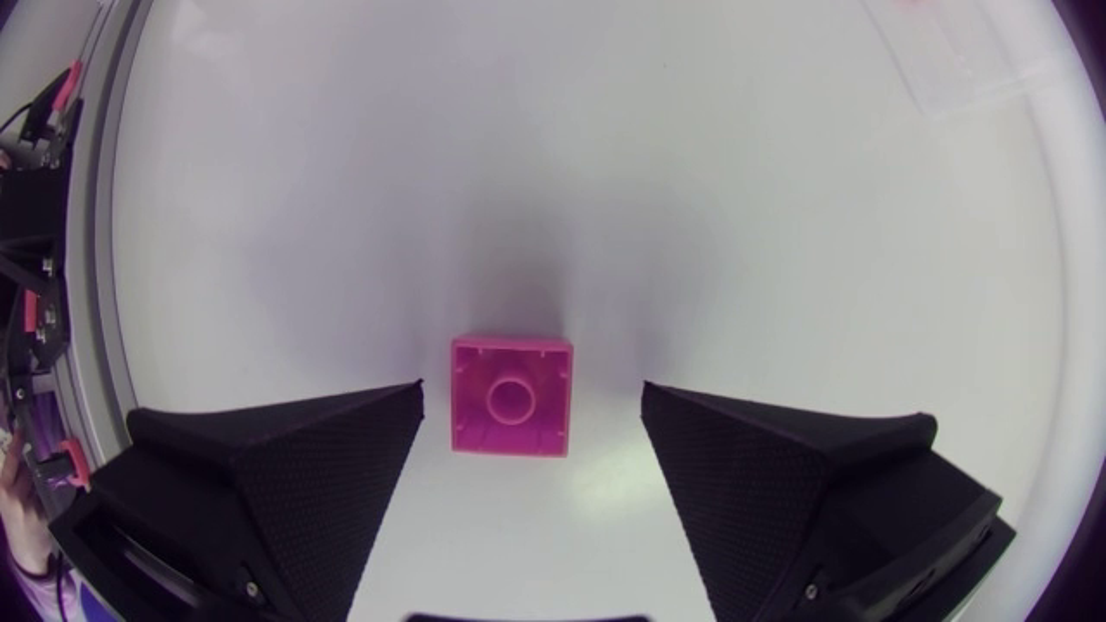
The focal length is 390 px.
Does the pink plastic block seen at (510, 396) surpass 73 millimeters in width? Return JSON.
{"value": false}

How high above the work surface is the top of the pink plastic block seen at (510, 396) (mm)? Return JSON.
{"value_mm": 21}

